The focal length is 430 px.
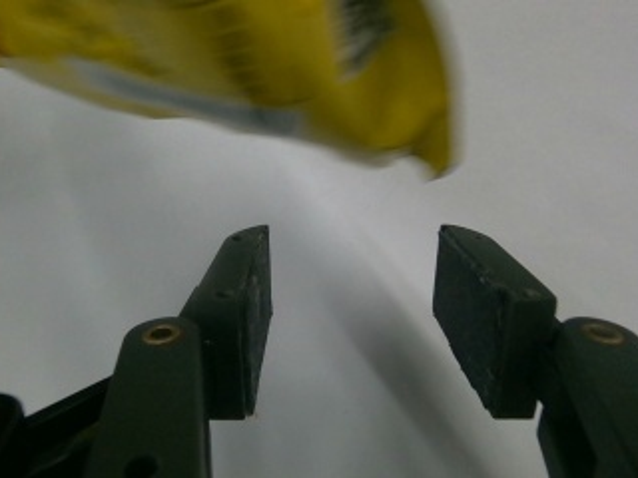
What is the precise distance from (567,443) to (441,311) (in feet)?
0.129

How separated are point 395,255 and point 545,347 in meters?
0.081

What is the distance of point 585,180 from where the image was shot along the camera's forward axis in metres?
0.149

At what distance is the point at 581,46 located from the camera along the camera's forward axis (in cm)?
18.2

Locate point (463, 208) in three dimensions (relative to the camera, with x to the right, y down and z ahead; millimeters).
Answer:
(51, -11, 154)

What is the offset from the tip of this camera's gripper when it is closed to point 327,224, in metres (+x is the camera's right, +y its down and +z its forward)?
(-0.006, -0.012, 0.049)

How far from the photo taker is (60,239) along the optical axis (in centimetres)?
18.8

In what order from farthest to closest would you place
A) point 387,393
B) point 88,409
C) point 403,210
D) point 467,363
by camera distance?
point 403,210 > point 387,393 > point 467,363 > point 88,409

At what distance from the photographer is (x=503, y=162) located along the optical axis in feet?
0.525

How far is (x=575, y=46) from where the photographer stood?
0.183m

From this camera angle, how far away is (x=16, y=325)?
0.169 metres

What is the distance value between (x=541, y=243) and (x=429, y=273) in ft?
0.122

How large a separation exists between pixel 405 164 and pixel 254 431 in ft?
0.357

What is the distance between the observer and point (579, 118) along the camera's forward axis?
0.163m

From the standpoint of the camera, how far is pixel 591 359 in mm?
60

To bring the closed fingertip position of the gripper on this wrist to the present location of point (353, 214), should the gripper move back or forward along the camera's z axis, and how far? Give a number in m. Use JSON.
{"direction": "forward", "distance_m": 0.049}

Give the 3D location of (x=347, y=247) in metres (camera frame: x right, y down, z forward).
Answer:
(0.010, 0.003, 0.155)

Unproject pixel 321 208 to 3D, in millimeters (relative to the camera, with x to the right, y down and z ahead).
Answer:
(1, -12, 166)

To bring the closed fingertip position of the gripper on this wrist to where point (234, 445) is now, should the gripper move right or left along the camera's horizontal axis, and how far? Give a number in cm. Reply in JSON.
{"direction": "left", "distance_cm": 3.4}

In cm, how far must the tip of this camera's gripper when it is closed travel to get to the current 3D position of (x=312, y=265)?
4.3

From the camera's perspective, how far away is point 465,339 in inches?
3.36

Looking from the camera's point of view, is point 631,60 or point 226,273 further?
point 631,60

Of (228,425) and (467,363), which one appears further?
(228,425)

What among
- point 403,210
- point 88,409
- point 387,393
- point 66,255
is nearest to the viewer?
point 88,409

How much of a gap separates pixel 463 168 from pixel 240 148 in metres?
0.095

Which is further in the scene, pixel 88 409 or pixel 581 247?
pixel 581 247

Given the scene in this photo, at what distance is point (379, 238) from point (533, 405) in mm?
86
